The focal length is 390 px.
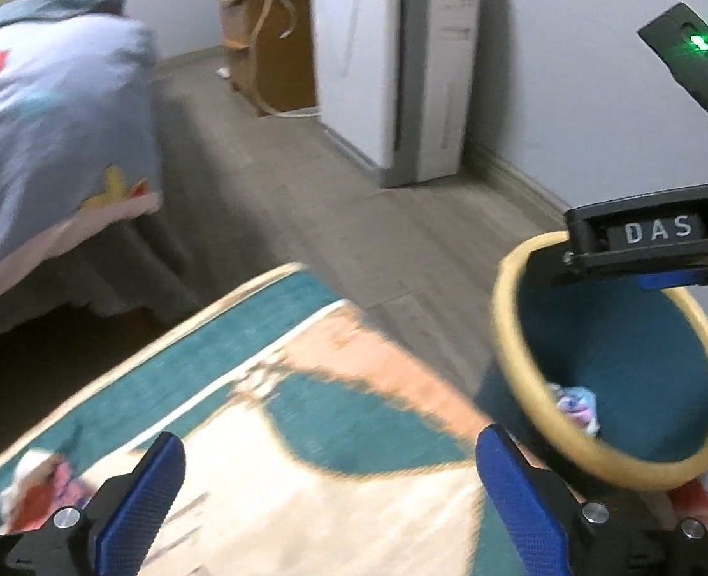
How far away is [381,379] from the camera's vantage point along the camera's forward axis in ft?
0.875

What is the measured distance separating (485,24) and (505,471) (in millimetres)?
960

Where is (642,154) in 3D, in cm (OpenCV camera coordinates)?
(51.6, -25.2, 53.3)

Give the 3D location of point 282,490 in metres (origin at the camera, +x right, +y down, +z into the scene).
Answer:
(-0.043, 0.122, 0.212)

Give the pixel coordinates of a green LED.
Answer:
(700, 42)

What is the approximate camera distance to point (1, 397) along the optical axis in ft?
1.537

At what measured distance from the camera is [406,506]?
0.206 metres

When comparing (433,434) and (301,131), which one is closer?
(433,434)

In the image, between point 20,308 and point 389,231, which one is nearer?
point 20,308

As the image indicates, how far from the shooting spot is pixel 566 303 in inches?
15.49

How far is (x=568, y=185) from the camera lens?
2.383 feet

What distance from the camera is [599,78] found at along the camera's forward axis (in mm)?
547

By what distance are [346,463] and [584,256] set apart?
18.4 centimetres

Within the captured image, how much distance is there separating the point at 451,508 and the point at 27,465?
0.888 feet

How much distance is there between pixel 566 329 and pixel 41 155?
59.2 cm

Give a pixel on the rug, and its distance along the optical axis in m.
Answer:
(269, 481), 0.216 m

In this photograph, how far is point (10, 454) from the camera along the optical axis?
200mm

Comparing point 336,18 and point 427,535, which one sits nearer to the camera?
point 427,535

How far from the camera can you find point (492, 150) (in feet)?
2.944
